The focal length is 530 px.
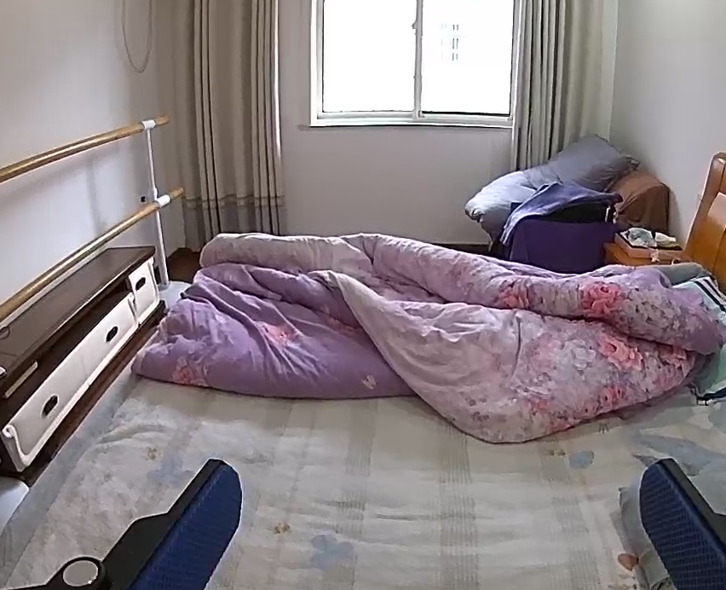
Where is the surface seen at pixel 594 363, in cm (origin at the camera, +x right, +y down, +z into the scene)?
(58.0, 17.1, 122.9)

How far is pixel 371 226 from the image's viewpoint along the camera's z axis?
3.807 metres

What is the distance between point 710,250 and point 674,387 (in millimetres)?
996

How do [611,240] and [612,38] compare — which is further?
[612,38]

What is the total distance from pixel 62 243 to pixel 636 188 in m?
3.183

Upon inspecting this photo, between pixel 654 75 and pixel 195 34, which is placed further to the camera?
pixel 195 34

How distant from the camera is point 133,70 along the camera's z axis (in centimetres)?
317.1

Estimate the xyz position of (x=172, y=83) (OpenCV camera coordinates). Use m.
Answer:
(-1.460, -1.572, 3.534)

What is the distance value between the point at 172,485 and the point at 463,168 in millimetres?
3094

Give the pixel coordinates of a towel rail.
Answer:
[14, 170]

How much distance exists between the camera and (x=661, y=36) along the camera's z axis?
7.865ft

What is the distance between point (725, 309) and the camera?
1.508 m

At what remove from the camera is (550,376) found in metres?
1.233

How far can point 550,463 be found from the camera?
3.568 feet

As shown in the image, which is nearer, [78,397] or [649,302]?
[649,302]

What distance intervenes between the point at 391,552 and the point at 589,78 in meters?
3.480

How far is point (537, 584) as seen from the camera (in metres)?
0.770

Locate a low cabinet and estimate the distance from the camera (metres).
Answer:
(74, 325), 2.084 metres

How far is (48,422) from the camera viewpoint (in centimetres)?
172.3
